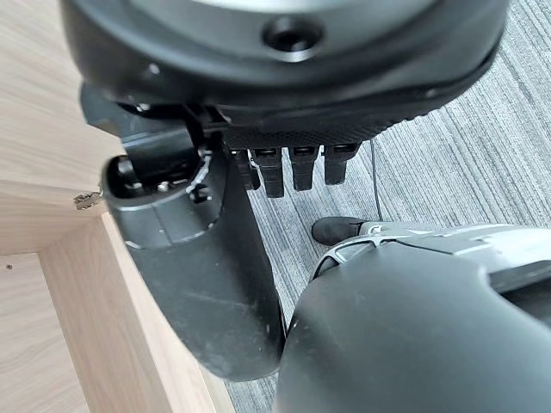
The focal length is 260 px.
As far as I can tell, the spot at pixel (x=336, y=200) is 23.4 inches from the camera.
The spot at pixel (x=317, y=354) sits 3.2 inches from the camera.
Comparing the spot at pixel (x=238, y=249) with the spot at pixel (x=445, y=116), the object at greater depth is the spot at pixel (x=445, y=116).
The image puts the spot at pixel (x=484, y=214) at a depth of 21.8 inches.
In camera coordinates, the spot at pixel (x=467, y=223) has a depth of 21.9 inches.
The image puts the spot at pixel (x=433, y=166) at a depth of 22.5 inches.
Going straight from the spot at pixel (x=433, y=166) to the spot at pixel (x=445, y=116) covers 4.5 inches.
